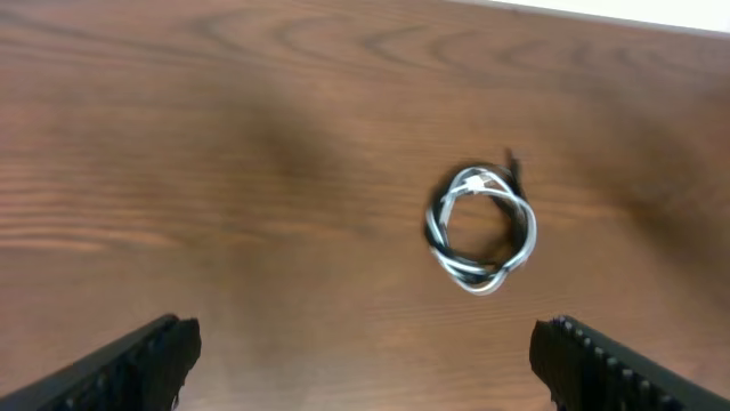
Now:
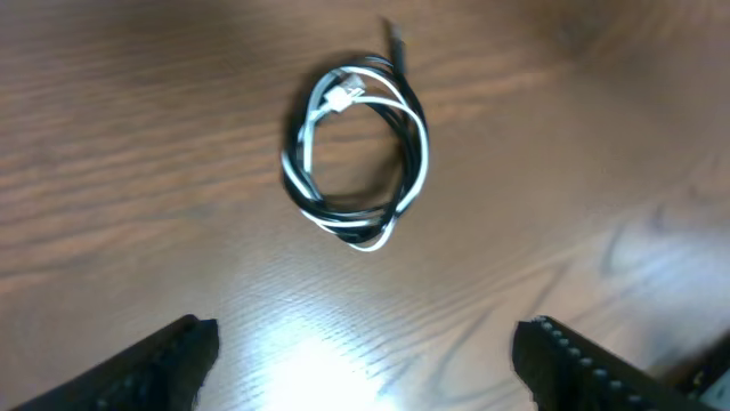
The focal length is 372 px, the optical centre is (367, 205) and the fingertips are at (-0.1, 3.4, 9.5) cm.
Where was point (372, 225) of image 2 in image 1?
[483, 273]
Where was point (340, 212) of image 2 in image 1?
[461, 258]
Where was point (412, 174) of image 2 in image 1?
[518, 245]
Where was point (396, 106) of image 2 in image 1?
[513, 199]
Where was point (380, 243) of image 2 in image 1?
[489, 289]
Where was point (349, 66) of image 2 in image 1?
[482, 168]
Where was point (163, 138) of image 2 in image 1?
[356, 180]
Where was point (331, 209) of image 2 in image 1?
[454, 254]
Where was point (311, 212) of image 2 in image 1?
[441, 252]
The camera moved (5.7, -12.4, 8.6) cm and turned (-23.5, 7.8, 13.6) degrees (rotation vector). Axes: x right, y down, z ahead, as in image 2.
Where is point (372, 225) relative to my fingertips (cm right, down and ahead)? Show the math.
Same point in image 1: (483, 273)
Lens distortion: small
With the camera's turn undone = (483, 273) rotated by (23.5, -7.8, -13.6) degrees = (425, 96)
Parallax in y = 96 - 225 = -129 px
Pixels from centre = 96 - 205 = -109 px
Depth = (focal length * move down - pixels from centre * move ahead) / parallax = (372 * (-12.4) - (-109) * 8.6) / (-129) = (-4612.8 - (-937.4)) / (-129) = -3675.4 / (-129) = 28.5 cm
Right of the camera = (x - centre x) * depth / focal length = (372 - 367) * 28.5 / 372 = 0.4 cm
Down from the camera = (y - centre y) * depth / focal length = (225 - 205) * 28.5 / 372 = 1.5 cm
From the fingertips = (right, down, depth) - fingertips = (0.4, 1.5, 28.5) - (-0.1, 3.4, 9.5) = (0.5, -1.9, 19.0) cm
Is that point where the fingertips would close? no
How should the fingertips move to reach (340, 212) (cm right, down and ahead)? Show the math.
Same point in image 1: (461, 258)
Lens distortion: small
With the camera's turn undone = (461, 258) rotated by (23.5, -7.8, -13.6) degrees = (402, 86)
Parallax in y = 86 - 212 = -126 px
Pixels from centre = 86 - 205 = -119 px
Depth = (focal length * move down - pixels from centre * move ahead) / parallax = (372 * (-12.4) - (-119) * 8.6) / (-126) = (-4612.8 - (-1023.4)) / (-126) = -3589.4 / (-126) = 28.5 cm
Right of the camera = (x - centre x) * depth / focal length = (340 - 367) * 28.5 / 372 = -2.1 cm
Down from the camera = (y - centre y) * depth / focal length = (212 - 205) * 28.5 / 372 = 0.5 cm
From the fingertips = (right, down, depth) - fingertips = (-2.1, 0.5, 28.5) - (-0.1, 3.4, 9.5) = (-2.0, -2.9, 19.0) cm
Is that point where the fingertips would close? no
